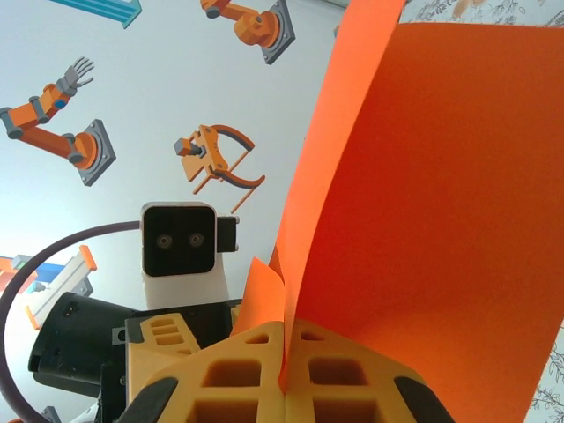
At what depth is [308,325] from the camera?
86 mm

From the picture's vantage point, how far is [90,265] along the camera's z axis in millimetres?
654

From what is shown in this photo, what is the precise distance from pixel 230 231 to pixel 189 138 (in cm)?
49.6

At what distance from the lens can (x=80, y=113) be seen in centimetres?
62.3

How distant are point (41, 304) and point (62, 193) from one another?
213 millimetres

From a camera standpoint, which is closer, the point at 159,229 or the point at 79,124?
the point at 159,229

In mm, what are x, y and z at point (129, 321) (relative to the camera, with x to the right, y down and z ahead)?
(-74, 53, 167)

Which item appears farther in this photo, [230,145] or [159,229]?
[230,145]

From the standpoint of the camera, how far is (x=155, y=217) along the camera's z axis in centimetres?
19.9

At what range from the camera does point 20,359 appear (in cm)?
64.6

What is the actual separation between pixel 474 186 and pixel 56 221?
28.04 inches

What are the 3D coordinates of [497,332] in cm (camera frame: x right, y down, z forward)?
(7.7, 4.4, 12.3)

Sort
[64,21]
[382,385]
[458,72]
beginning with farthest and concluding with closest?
[64,21], [458,72], [382,385]

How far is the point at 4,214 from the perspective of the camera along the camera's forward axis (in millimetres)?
619

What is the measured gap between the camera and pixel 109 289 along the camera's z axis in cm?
66.6

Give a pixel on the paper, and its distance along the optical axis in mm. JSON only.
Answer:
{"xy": [423, 203], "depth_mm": 116}

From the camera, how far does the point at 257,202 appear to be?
71.4 centimetres

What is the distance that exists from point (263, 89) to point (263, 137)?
9.3cm
